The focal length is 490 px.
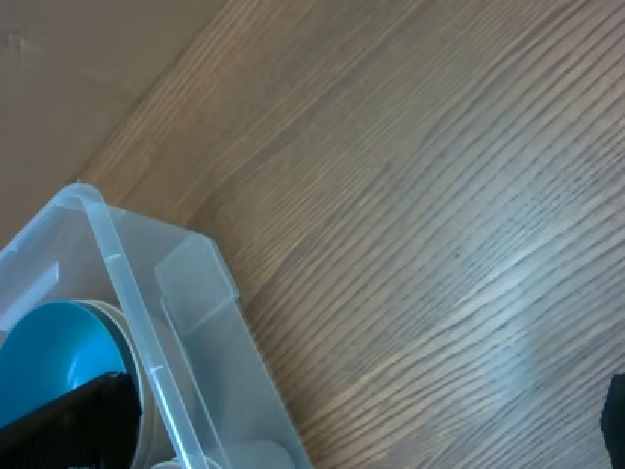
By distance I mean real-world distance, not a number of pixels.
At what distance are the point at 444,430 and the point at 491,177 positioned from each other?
0.18m

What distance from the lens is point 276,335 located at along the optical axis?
0.42 metres

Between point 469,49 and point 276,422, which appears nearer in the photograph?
point 469,49

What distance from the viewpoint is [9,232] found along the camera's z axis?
607 millimetres

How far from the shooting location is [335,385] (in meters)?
0.39

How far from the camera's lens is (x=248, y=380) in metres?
0.42

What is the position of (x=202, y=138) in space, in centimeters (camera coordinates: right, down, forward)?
(-10.6, -9.4, 49.0)

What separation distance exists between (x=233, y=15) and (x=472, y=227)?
0.32 meters

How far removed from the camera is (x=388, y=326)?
0.37 m

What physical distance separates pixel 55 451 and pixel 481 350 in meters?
0.30

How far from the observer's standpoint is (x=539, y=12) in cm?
33.8

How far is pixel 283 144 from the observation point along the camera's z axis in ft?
1.45

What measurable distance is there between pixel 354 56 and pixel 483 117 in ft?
0.42

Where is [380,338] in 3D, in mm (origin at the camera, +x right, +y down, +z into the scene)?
(53, 79, 373)

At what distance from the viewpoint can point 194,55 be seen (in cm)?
51.1

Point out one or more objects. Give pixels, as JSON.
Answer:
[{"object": "container", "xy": [173, 315]}]

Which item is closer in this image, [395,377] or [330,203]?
[395,377]
